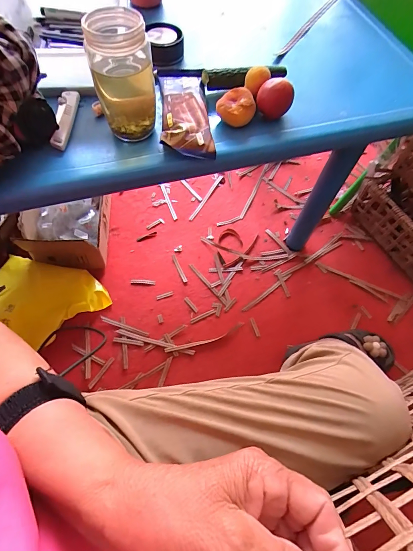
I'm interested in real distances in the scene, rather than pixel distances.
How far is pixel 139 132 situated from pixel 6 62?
16.7cm

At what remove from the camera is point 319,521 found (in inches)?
6.94

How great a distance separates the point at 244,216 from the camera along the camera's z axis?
102.0 centimetres

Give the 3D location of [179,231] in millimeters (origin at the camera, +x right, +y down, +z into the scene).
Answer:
(-85, -134, 977)

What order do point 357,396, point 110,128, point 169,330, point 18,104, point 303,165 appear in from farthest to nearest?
point 303,165
point 169,330
point 110,128
point 18,104
point 357,396

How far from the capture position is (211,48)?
1.01 metres

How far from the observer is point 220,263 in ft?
3.07

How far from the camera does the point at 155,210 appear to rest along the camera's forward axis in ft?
3.30

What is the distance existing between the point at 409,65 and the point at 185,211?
2.110 ft

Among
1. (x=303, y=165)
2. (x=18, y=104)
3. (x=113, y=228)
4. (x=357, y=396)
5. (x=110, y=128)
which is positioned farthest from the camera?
(x=303, y=165)

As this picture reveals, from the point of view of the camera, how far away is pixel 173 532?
0.514 ft

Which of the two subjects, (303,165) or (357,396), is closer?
(357,396)

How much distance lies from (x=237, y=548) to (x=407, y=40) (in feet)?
3.74

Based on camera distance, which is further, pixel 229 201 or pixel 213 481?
pixel 229 201

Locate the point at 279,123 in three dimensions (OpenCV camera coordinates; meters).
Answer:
(0.117, -0.243, 0.505)

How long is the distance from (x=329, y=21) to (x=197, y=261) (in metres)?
0.63

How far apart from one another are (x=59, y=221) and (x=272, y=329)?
24.71 inches

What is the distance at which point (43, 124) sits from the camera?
439 mm

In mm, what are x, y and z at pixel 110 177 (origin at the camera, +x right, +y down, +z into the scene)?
(-134, -136, 438)

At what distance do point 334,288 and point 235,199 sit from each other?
0.42 meters

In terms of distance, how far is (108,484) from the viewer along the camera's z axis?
18.2 centimetres

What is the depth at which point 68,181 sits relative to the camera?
42.5cm
